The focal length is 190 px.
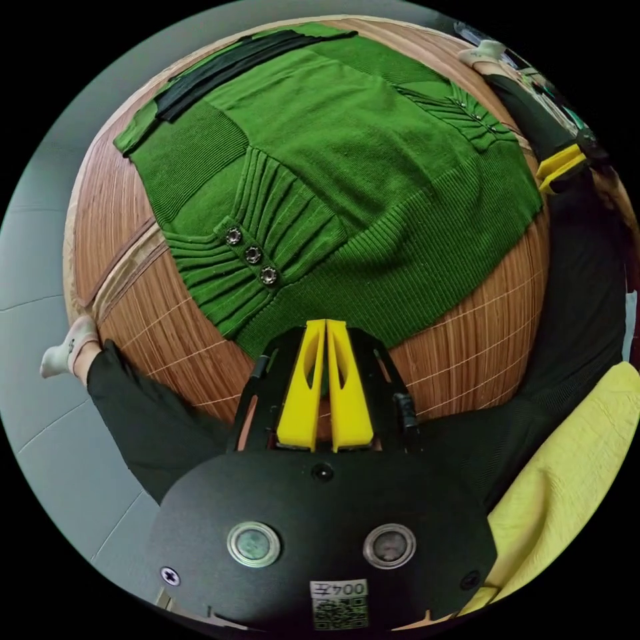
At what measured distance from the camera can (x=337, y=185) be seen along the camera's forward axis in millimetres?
147

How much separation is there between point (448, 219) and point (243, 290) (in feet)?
0.711

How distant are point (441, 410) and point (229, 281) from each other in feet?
1.017

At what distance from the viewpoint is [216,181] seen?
15.1cm

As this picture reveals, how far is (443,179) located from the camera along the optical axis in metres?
0.129

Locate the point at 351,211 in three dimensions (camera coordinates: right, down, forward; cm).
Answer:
(2.7, -10.4, 15.2)

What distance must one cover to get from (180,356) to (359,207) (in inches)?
10.85

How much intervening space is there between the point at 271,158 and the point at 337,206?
0.295 feet

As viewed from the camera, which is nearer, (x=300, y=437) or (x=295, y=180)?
(x=300, y=437)

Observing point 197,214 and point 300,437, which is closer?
point 300,437

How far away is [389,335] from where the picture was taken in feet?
0.609

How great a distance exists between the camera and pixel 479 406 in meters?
0.220

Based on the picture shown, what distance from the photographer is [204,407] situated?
0.738 ft

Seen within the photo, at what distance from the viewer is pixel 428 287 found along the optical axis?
6.63 inches

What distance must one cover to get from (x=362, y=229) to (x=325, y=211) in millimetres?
38

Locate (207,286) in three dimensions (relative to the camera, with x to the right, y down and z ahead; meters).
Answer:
(-0.117, -0.040, 0.169)

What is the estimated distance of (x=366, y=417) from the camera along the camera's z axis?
0.223ft

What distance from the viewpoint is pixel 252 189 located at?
0.148 metres

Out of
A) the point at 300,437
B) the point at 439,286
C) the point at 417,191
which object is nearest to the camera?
the point at 300,437

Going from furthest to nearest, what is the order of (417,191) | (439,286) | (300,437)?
(439,286), (417,191), (300,437)

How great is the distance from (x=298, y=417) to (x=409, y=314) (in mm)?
154

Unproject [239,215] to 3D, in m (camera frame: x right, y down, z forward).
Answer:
(-0.080, -0.106, 0.154)
